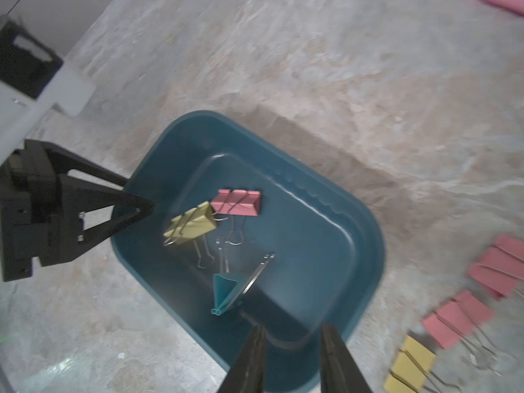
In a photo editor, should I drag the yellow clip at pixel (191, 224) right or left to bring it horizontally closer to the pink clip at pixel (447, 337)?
Right.

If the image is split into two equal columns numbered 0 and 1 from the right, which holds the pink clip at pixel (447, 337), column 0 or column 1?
Column 0.

